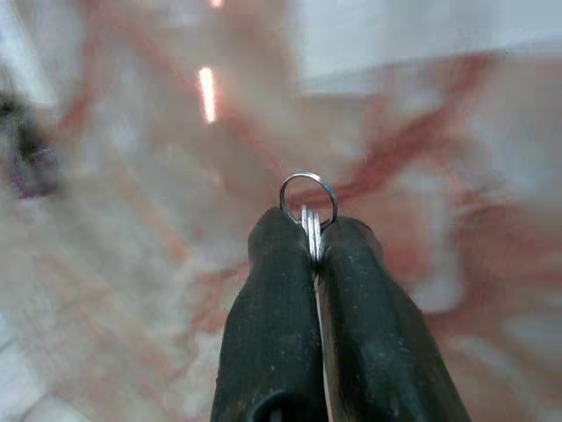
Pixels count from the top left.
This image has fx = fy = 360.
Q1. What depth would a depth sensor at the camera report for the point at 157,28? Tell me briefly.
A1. Roughly 183 millimetres.

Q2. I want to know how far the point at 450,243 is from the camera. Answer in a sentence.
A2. I'd estimate 159 millimetres.

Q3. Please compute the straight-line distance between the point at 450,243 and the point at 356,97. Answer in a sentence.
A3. I get 77 millimetres.

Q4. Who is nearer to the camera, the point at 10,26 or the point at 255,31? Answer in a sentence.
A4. The point at 255,31 is closest.

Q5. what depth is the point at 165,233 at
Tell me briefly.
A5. 265 millimetres or so.

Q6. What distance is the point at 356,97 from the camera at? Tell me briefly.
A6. Maybe 149 millimetres.

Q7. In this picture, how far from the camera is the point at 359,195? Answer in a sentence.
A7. I'd say 170 millimetres.

